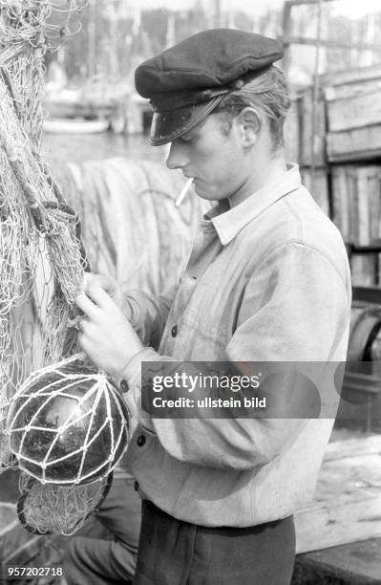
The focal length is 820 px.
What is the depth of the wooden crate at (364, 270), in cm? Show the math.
Opposite edges: (364, 254), (364, 286)
Physical size ≈ 27.5 cm
Size in the image = 286 − 254 = 32 px
Distance from the camera = focal length × physical size / size in the image = 820 × 27.5 / 32 = 704.7 cm
